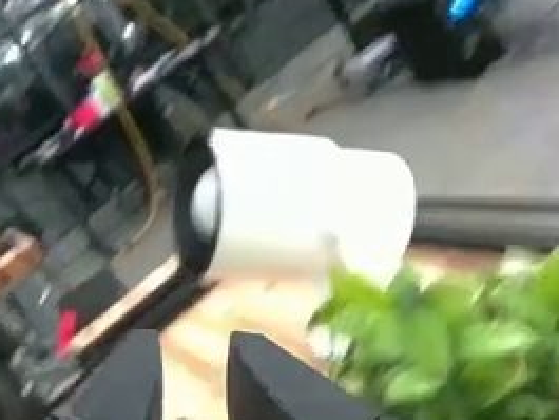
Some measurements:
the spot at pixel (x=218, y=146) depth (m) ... 0.47
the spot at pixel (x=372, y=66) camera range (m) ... 4.35
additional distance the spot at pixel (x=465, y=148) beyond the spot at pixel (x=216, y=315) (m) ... 2.28
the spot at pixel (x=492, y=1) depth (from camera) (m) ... 3.73
